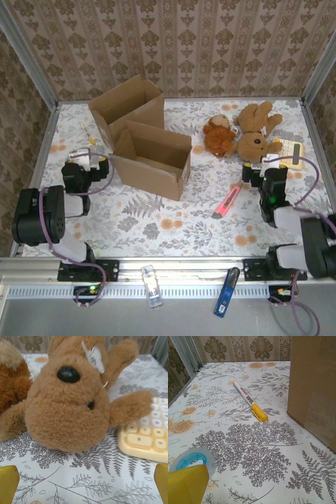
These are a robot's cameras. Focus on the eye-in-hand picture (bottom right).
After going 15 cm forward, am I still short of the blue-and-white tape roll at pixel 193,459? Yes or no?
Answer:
No
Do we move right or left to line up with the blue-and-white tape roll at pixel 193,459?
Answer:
Left
